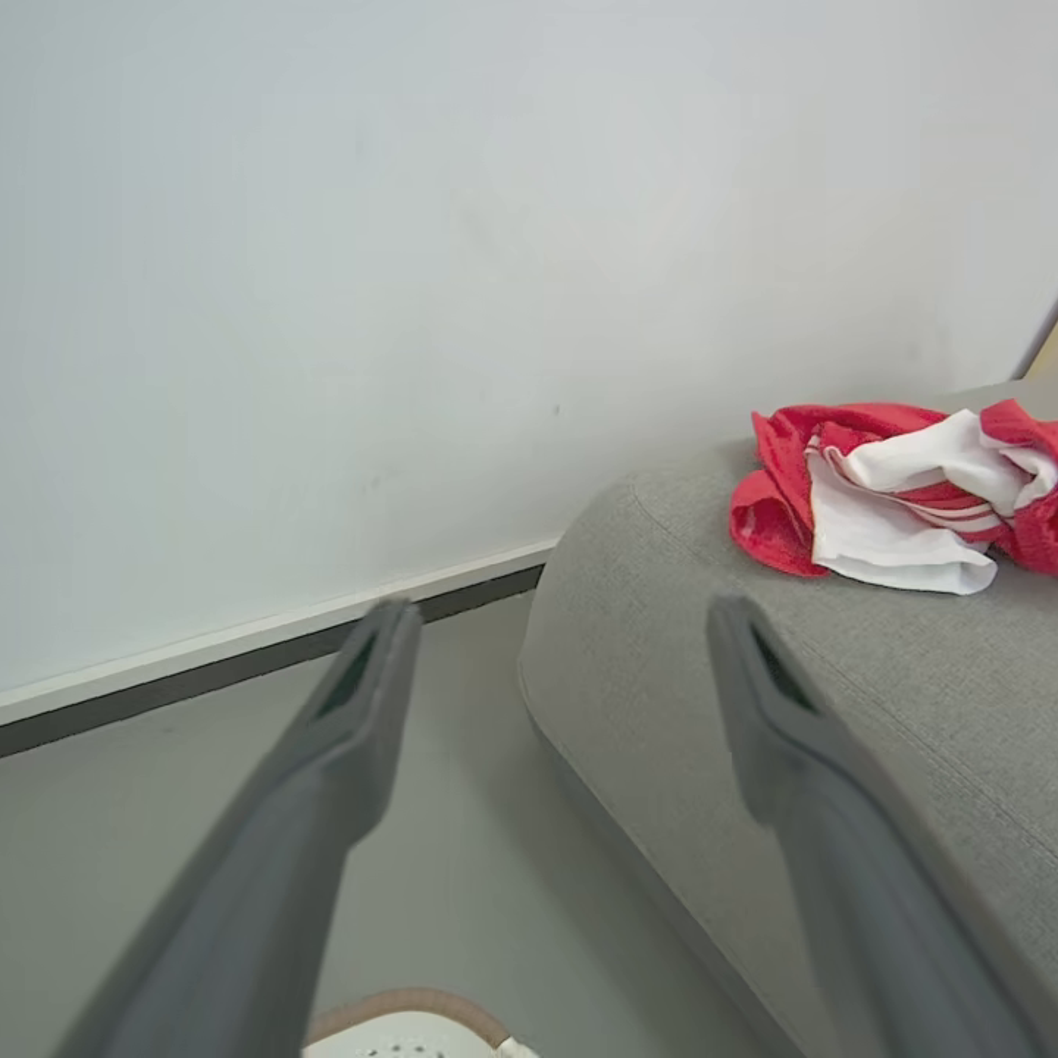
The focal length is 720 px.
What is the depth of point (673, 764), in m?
0.49
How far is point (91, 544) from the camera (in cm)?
55.7
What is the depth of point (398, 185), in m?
0.54
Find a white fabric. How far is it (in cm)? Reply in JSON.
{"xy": [886, 541], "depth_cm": 46.6}
